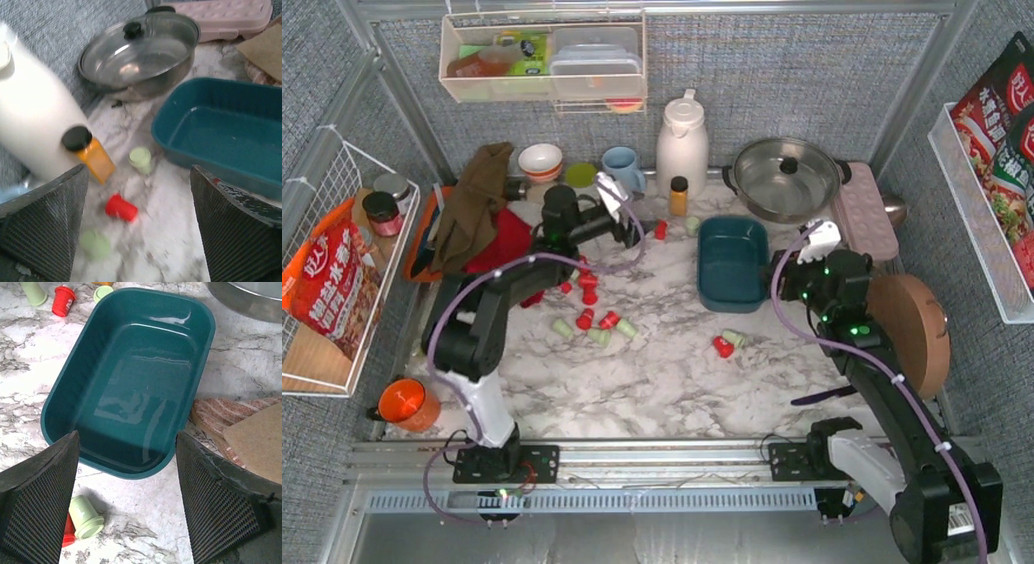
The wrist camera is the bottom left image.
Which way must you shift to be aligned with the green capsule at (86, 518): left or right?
left
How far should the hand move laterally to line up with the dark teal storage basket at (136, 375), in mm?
13 right
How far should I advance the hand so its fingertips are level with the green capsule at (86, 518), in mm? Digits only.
8
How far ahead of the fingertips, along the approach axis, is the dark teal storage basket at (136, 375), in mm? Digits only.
196
